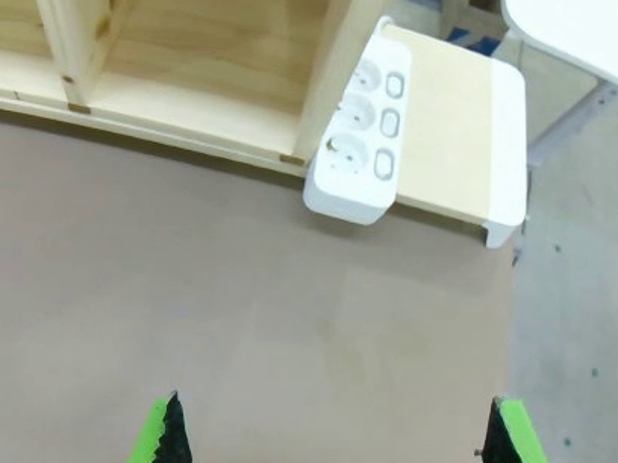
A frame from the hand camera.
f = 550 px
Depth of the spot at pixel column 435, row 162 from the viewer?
approximately 503 mm
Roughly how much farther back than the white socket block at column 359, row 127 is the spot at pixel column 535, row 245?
approximately 1172 mm
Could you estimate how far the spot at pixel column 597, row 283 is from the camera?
approximately 1636 mm
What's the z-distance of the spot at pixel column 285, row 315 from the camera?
approximately 480 mm
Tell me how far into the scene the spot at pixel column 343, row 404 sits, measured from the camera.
approximately 463 mm
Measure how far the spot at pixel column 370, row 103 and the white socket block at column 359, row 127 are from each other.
approximately 28 mm
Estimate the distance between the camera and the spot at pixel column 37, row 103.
approximately 444 mm
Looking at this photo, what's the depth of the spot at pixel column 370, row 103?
approximately 466 mm
